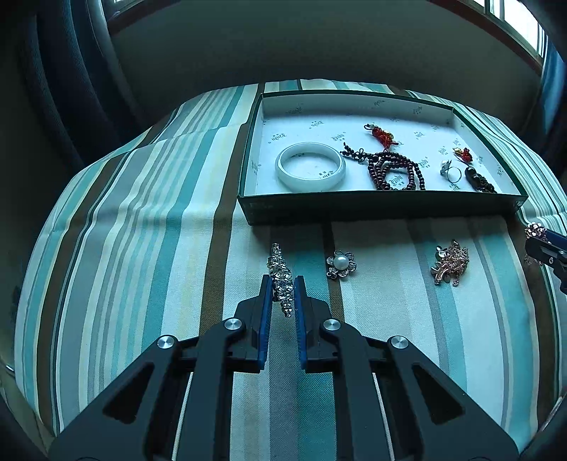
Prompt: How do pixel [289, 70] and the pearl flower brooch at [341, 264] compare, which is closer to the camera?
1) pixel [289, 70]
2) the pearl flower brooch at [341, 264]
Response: 2)

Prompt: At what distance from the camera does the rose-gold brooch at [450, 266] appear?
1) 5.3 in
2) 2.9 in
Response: 1)

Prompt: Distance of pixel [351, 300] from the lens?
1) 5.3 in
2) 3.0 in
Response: 1)

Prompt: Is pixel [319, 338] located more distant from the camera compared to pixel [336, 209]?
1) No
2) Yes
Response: 1)

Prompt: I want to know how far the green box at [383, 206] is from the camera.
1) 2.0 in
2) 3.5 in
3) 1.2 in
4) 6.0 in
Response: 4)

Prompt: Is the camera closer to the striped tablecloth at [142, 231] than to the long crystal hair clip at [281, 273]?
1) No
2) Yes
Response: 1)

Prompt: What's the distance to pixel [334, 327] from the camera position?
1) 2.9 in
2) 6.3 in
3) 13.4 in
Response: 1)

